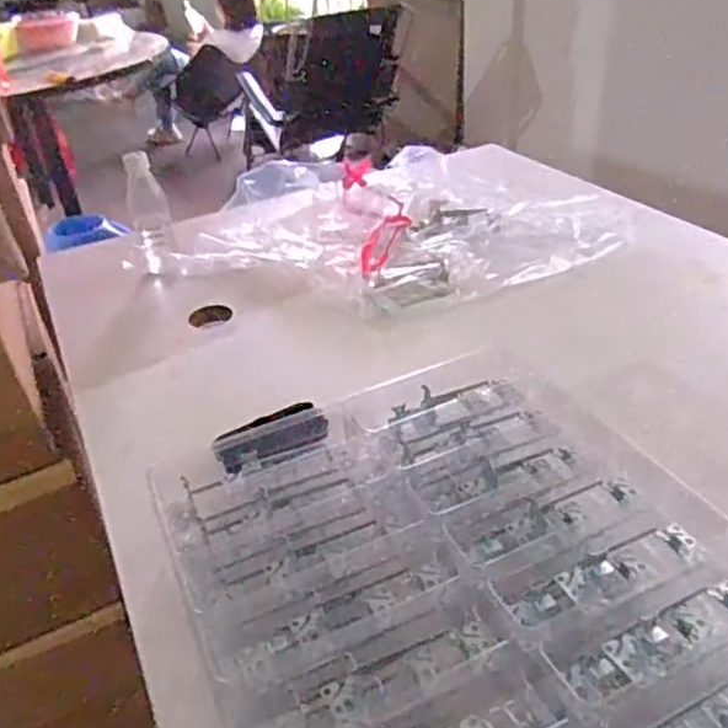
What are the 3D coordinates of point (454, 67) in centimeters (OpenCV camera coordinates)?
(34.1, -112.2, 262.6)

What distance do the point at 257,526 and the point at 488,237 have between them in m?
0.66

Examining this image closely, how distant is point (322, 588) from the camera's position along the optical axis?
44.8 centimetres

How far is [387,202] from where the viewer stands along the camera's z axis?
3.578 feet

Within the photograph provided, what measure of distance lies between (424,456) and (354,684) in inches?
7.89

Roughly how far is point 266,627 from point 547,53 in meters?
2.28

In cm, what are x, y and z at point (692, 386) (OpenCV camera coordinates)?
(33.6, 2.4, 69.8)

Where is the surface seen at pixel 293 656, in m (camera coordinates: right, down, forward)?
(-0.043, 0.176, 0.405)

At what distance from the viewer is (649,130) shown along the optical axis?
199.1 cm

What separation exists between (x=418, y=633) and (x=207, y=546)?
16.3 cm

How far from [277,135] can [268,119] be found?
7.2 cm

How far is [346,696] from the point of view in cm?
38.2

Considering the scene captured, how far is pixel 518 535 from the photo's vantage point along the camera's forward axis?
1.543ft

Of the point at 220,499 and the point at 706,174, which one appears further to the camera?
the point at 706,174

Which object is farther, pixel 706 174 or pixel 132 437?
pixel 706 174

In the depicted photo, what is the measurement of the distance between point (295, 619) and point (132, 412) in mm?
373

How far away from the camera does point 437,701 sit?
380 millimetres

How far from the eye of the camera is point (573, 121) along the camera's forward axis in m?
2.24

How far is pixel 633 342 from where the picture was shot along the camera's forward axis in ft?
2.52

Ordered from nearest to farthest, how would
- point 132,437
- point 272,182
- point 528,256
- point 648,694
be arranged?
1. point 648,694
2. point 132,437
3. point 528,256
4. point 272,182

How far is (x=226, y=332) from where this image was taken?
870 mm

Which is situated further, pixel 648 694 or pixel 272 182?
pixel 272 182

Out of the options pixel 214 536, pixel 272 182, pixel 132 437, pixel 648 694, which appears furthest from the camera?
pixel 272 182
